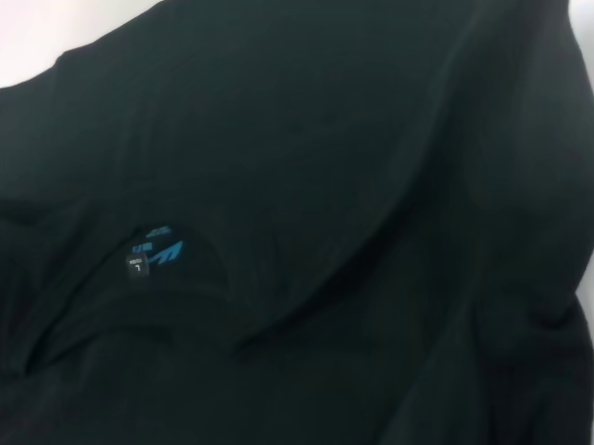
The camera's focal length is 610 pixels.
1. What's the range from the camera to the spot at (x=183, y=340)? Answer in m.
0.317 meters
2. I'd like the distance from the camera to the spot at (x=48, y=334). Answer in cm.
38.9 centimeters
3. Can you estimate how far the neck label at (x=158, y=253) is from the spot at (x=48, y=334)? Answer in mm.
94 millimeters
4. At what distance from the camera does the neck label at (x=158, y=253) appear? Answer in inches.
14.4 inches
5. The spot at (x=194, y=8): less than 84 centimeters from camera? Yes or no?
yes
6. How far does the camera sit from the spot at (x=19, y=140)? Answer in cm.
56.4 centimeters
